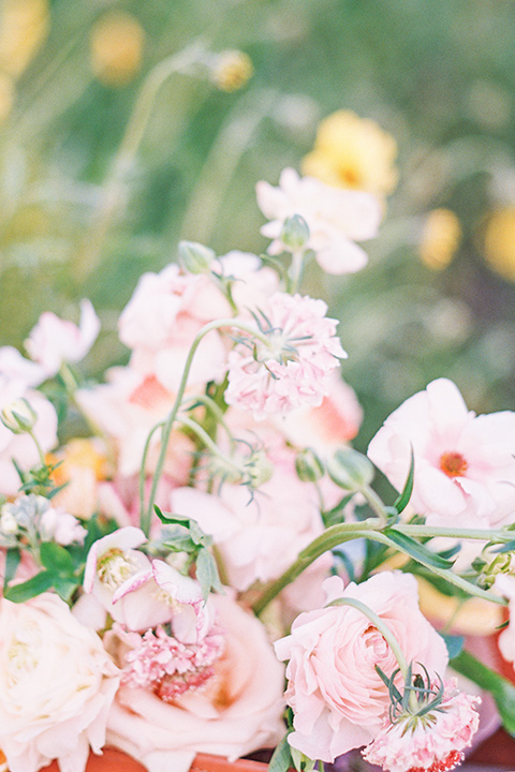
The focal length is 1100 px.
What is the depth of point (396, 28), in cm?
67.5
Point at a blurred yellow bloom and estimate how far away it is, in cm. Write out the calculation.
Pixel: (353, 154)
Endpoints: (315, 139), (397, 174)
Size in pixels = sqrt((397 - 315)^2 + (174 - 139)^2) = 89 px
Real size ≈ 4.0 cm
Distance from the camera = focal length * real size / size in pixels = 1100 * 4.0 / 89 = 49.4 cm
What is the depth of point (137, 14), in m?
0.664
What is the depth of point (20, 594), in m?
0.263
